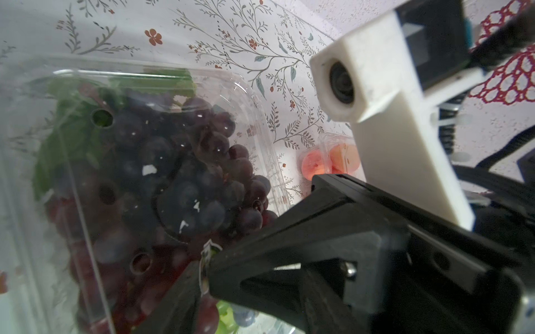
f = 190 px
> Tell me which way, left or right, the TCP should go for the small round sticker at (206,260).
left
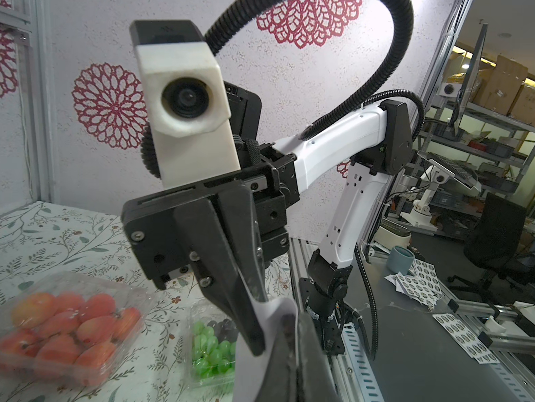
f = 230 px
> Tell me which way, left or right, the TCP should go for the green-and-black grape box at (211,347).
left
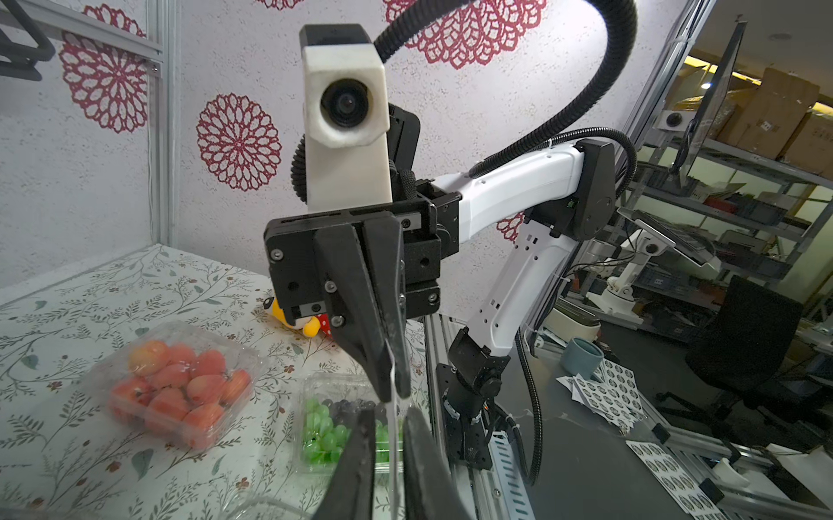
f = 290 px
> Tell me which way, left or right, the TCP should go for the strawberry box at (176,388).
left
